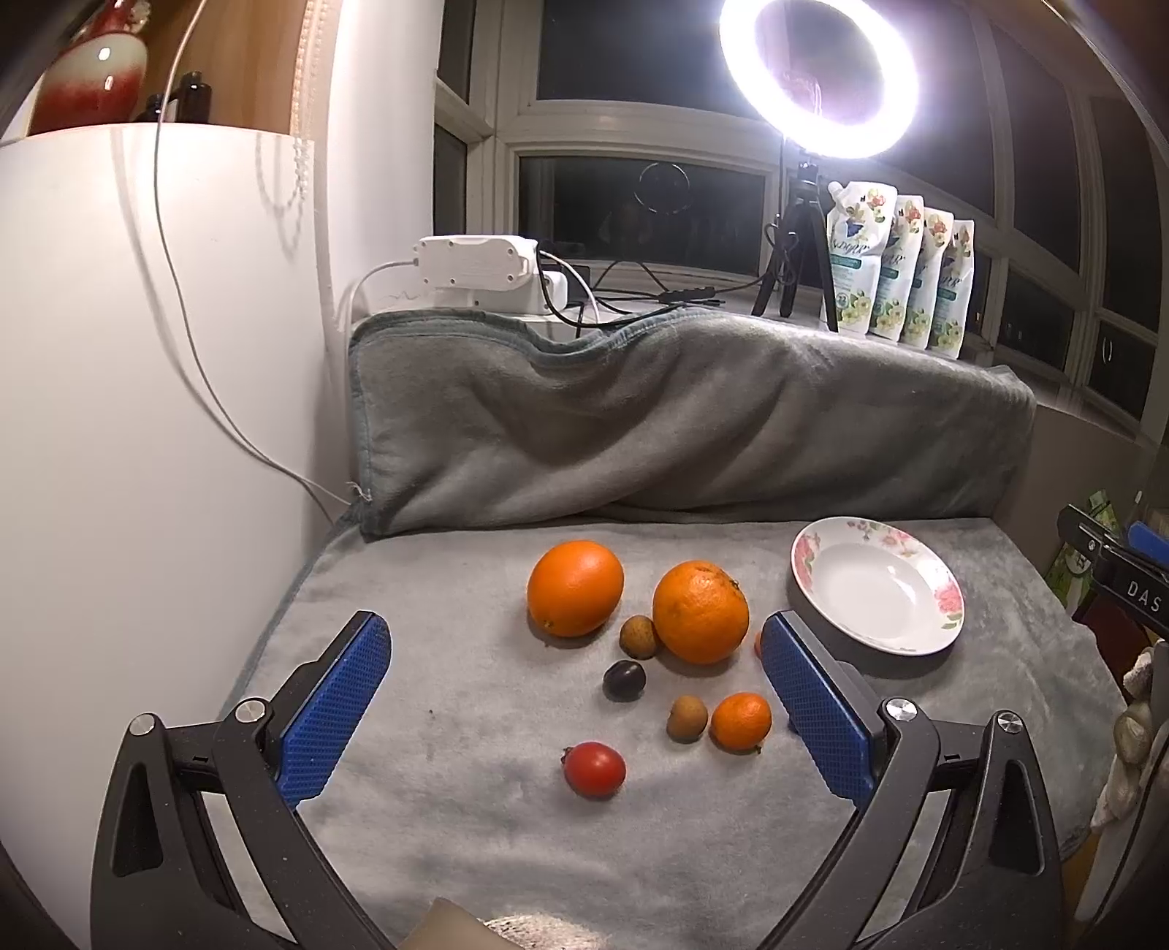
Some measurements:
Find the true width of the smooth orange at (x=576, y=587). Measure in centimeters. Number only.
6.8
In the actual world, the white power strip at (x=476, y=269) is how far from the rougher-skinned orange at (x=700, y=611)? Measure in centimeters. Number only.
34.4
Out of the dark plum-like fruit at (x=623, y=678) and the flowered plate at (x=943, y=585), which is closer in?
dark plum-like fruit
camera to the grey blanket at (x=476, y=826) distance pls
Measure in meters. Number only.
0.186
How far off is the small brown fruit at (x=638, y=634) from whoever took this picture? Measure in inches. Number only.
11.6
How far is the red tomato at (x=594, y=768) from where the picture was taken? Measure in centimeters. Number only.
20.3
